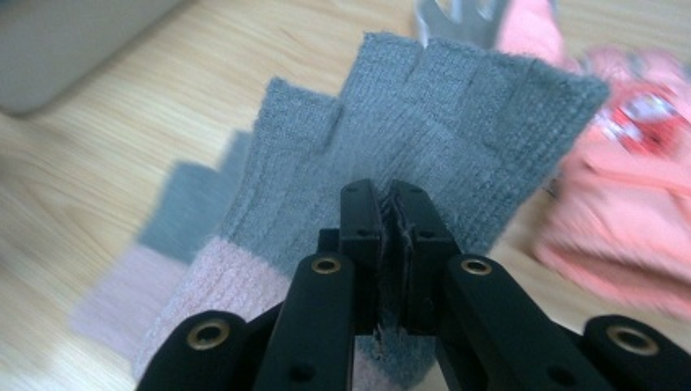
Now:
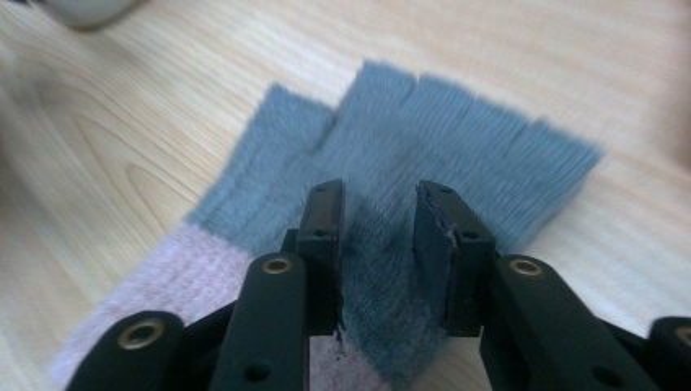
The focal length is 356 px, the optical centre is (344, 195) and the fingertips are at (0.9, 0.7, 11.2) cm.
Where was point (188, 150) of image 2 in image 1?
[115, 194]
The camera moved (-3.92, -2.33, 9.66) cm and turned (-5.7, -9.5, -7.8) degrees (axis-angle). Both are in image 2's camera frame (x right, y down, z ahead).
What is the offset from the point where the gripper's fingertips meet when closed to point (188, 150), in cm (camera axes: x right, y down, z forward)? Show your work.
Same point in image 1: (115, 194)
Lens distortion: small
Without the rotation = (115, 194) rotated by (5.7, 9.5, 7.8) degrees = (194, 135)
Shift in y = 135 − 150 = -15 px
Pixels from centre = 135 − 195 = -60 px
Depth = (focal length × move down − pixels from centre × move ahead) / shift = (356 × (-2.33) − (-60) × 9.66) / (-15) = (-829.48 − (-579.6)) / (-15) = -249.88 / (-15) = 16.7 cm
Right of the camera = (x − centre x) × depth / focal length = (188 − 344) × 16.7 / 356 = -7.3 cm
Down from the camera = (y − centre y) × depth / focal length = (150 − 195) × 16.7 / 356 = -2.1 cm
From the fingertips = (right, down, depth) − fingertips = (-7.3, -2.1, 16.7) − (0.9, 0.7, 11.2) = (-8.2, -2.8, 5.5) cm
If I closed now, would that point be between the fingertips? no
